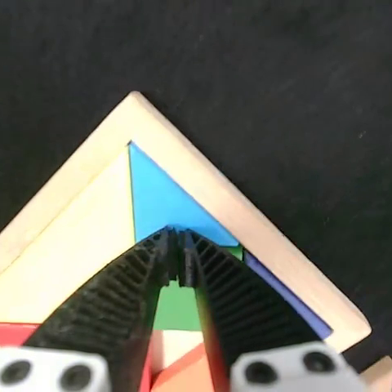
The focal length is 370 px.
How far away from the viewer does the light blue triangle near [158, 202] sit, in cm? -> 13.0 centimeters
Which of these is closer to the viewer: the surface at [281, 375] or the surface at [189, 165]? -> the surface at [281, 375]
Given 20 centimeters, is the surface at [270, 371] nearer the camera than that? -> yes
Give the depth of the wooden tray near [215, 196] relative to the camera. In cm, please. -> 12.9 centimeters
Could you tell me how far apart the surface at [50, 182] and the light blue triangle near [158, 202] really are, in cm? -> 3.7 centimeters
Does the surface at [314, 173] fall at a range of less than 30 centimeters from the camera? -> yes
how far between the surface at [314, 173] and the wooden tray near [215, 196]
In cm, please. -> 3.5 centimeters
